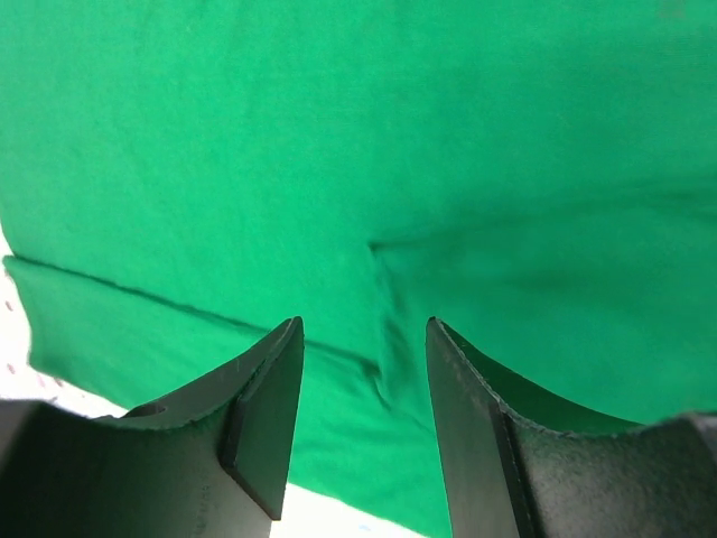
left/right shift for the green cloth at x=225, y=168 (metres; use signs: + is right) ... -0.073
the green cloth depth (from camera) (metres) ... 0.229
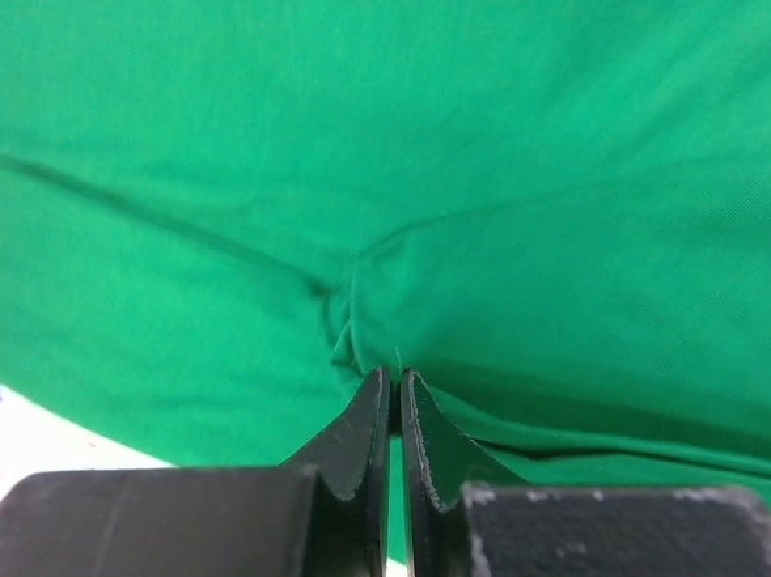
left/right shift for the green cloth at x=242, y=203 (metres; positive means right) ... -0.053
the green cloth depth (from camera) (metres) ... 0.178
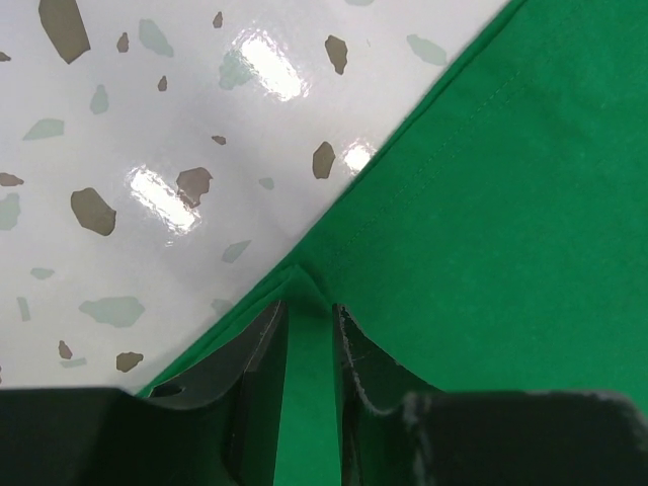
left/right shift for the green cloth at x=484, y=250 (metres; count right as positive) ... 0.073
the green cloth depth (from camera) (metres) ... 0.164
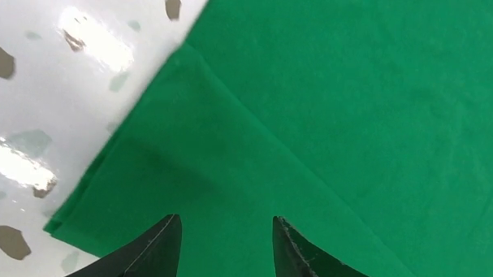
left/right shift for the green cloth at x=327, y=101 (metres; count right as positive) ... 0.065
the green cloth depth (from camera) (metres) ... 0.210
